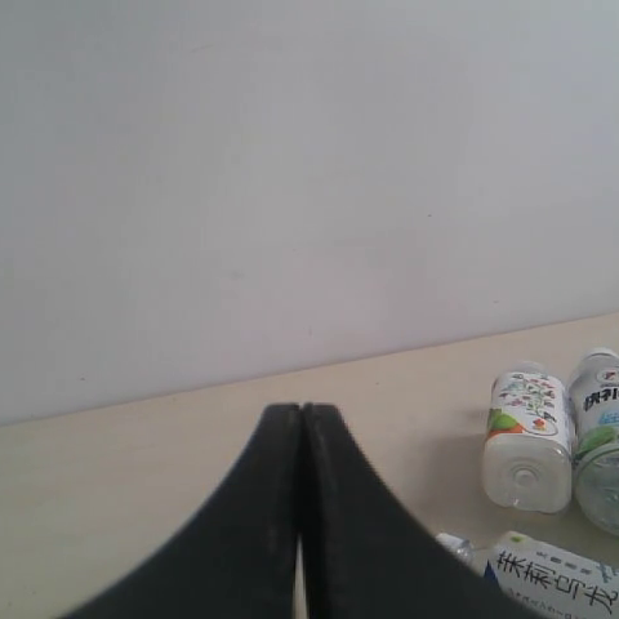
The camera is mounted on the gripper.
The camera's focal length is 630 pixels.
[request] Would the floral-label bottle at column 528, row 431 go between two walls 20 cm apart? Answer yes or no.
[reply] Yes.
